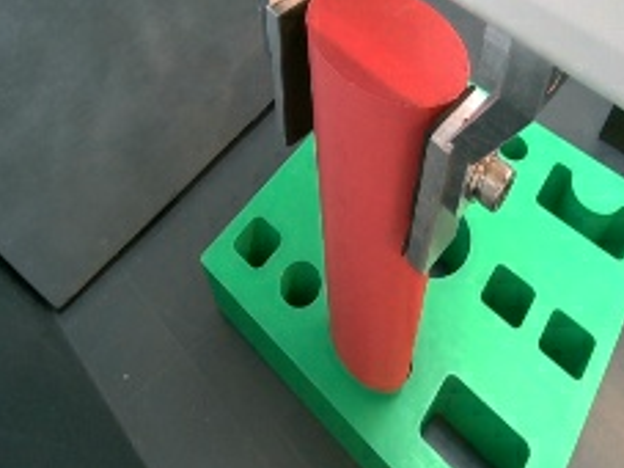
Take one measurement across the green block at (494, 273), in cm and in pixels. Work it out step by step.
True span ≈ 23.7 cm
Opposite edges: (342, 440), (597, 162)
Span in pixels = √((597 - 342)² + (440 - 162)²) = 377 px
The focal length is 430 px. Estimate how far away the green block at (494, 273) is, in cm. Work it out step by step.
Depth = focal length · true span / span in pixels = 430 · 23.7 / 377 = 27.0 cm
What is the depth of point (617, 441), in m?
0.277
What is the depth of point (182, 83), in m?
0.370
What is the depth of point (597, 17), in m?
0.062
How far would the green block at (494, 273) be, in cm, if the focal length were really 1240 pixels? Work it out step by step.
Depth = focal length · true span / span in pixels = 1240 · 23.7 / 377 = 78.0 cm
